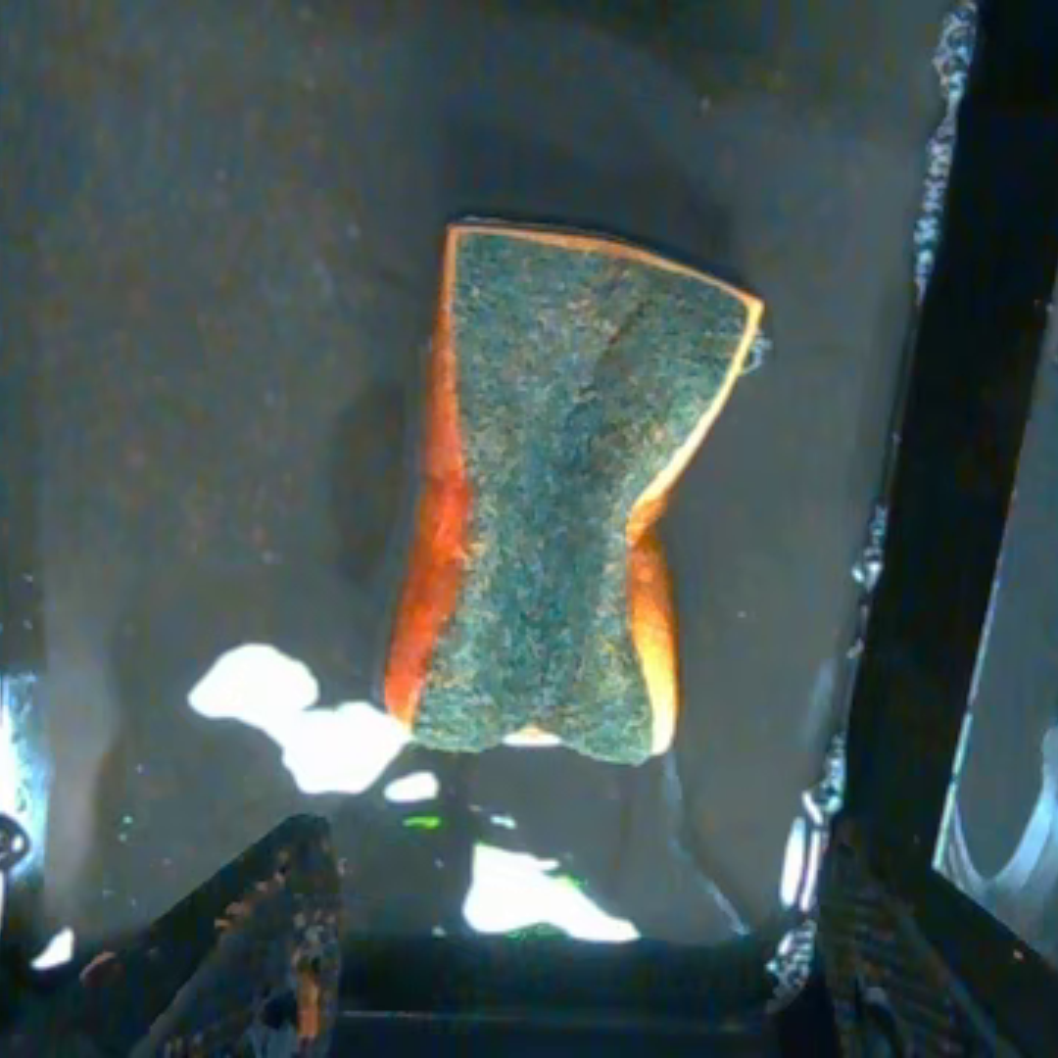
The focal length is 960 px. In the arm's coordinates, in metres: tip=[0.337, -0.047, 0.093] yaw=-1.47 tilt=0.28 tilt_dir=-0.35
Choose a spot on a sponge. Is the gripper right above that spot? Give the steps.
Sponge: pixel (589, 351)
Spot straight below the gripper: (522, 642)
Gap right in the image ≈ 0.011 m
Gap up in the image ≈ 0.049 m
Image right, in the arm's axes = (cos(yaw), sin(yaw)) = (cos(-1.47), sin(-1.47)) = (0.101, -0.995)
Image up, in the arm's axes = (-sin(yaw), cos(yaw)) = (0.995, 0.101)
Move = gap right × image right + gap up × image up = 0.011 × (0.101, -0.995) + 0.049 × (0.995, 0.101) = (0.050, -0.006) m
Goal = tip + move = (0.337, -0.047) + (0.050, -0.006) = (0.387, -0.053) m
Distance to move = √(0.050² + (-0.006)²) = 0.050 m
Lined up (within 0.02 m)? 0.050 ≥ 0.02, so no
